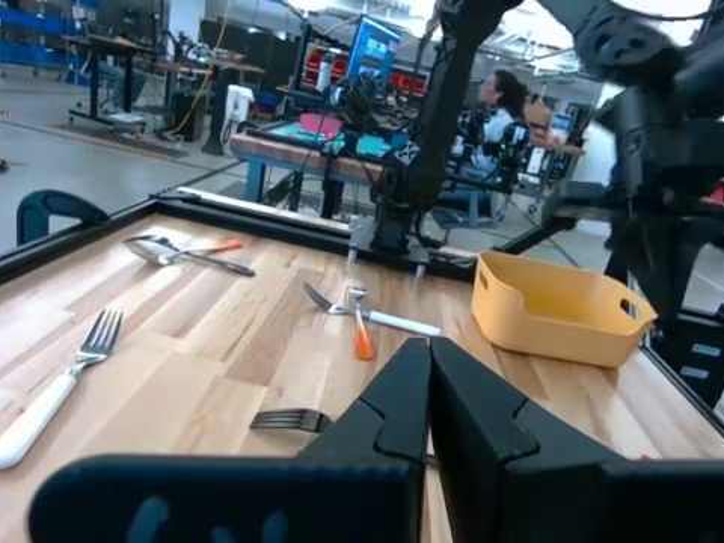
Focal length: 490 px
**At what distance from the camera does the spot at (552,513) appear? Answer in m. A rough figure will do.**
It's 0.05 meters away.

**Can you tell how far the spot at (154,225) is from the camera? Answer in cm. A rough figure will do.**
Around 71 centimeters.

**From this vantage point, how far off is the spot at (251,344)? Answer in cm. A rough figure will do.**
47 centimeters.

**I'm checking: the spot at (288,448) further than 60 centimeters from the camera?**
No

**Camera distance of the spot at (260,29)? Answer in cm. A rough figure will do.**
The depth is 479 centimeters.

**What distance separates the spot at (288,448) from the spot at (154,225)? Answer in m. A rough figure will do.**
About 0.48 meters apart.

